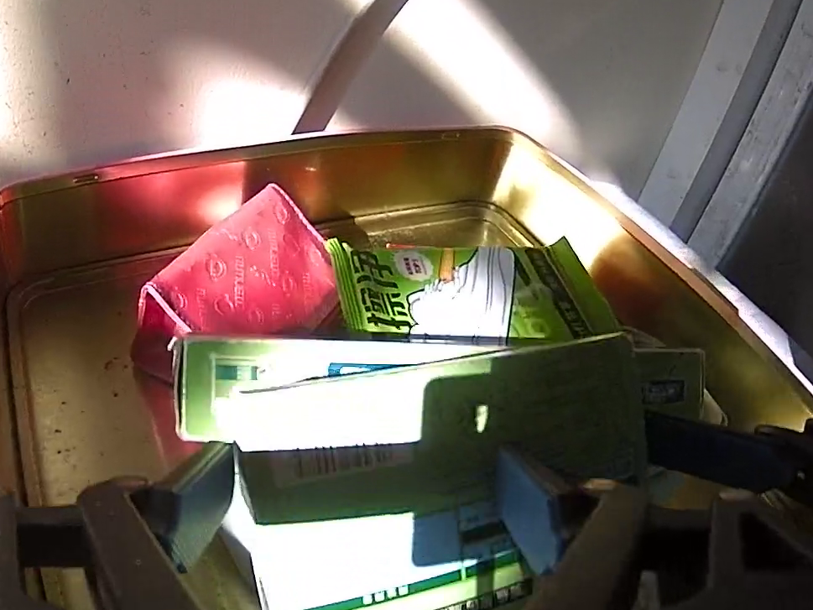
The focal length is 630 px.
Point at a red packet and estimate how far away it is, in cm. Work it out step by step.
Position in the image: (257, 273)
Edges: (143, 369), (319, 235)
Size in pixels = sqrt((319 - 143)^2 + (369 - 235)^2) = 221 px
True size: about 10.2 cm
Distance from the camera = focal length * true size / size in pixels = 630 * 10.2 / 221 = 29.1 cm
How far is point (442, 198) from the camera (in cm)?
38.1
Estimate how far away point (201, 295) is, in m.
0.24
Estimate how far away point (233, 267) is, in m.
0.26
